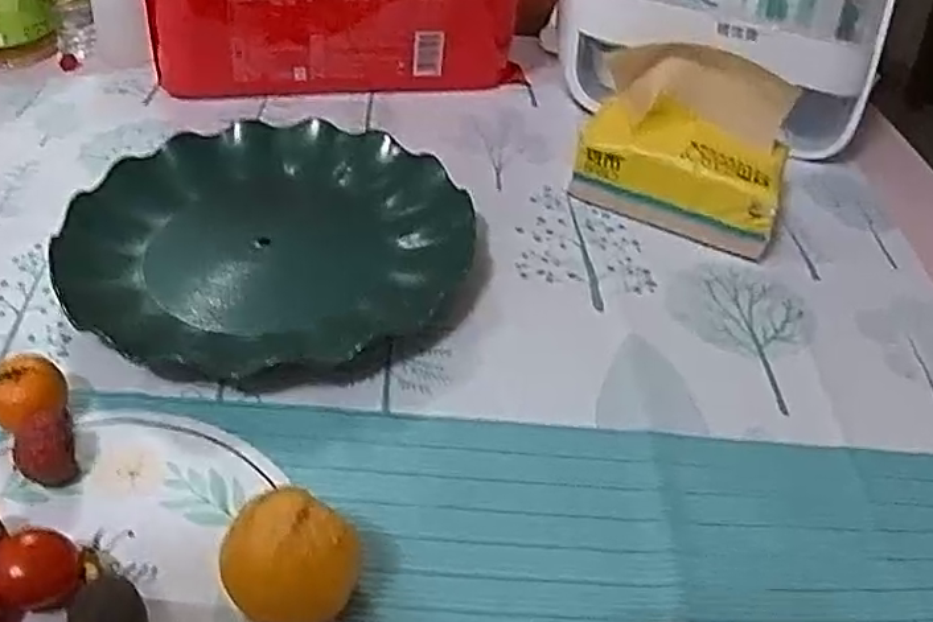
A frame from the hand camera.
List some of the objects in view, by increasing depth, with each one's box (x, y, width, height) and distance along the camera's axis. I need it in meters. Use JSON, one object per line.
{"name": "dark green scalloped plate", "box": [49, 120, 427, 263], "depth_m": 0.454}
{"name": "yellow tissue pack", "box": [570, 44, 228, 216], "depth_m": 0.458}

